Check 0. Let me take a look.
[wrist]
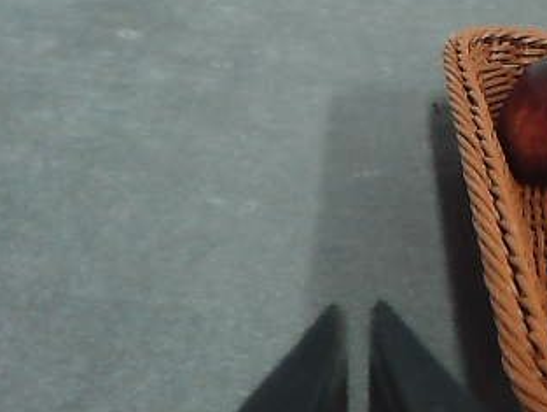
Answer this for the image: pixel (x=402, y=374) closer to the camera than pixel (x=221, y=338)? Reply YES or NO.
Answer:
YES
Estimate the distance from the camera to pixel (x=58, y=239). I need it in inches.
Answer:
13.9 in
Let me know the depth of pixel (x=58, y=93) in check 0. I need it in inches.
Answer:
18.3 in
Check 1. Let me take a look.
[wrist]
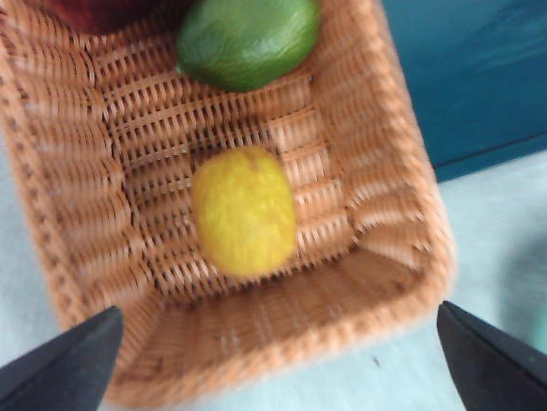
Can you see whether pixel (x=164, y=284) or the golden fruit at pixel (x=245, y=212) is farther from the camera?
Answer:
Pixel (x=164, y=284)
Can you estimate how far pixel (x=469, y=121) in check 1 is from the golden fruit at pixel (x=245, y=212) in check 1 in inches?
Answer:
7.0 in
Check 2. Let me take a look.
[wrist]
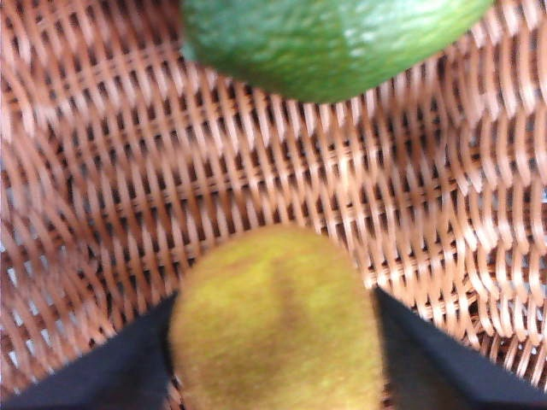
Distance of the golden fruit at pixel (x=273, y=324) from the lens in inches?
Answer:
3.3 in
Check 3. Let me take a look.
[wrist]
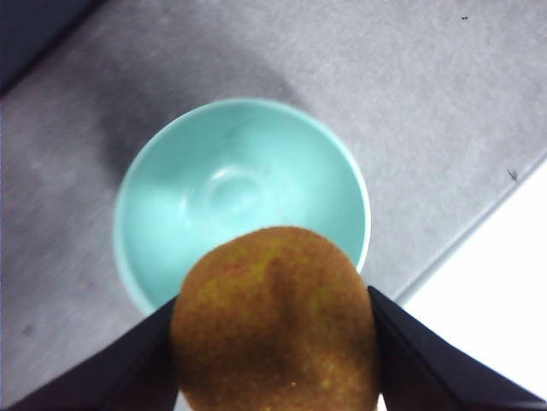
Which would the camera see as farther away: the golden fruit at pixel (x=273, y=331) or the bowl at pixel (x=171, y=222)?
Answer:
The bowl
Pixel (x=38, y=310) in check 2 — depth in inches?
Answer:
4.8 in
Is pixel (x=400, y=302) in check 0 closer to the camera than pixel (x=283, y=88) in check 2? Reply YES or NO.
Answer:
NO
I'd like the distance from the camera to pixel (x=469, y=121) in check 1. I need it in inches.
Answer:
11.6 in
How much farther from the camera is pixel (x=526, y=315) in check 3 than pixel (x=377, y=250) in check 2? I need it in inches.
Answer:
5.4 in
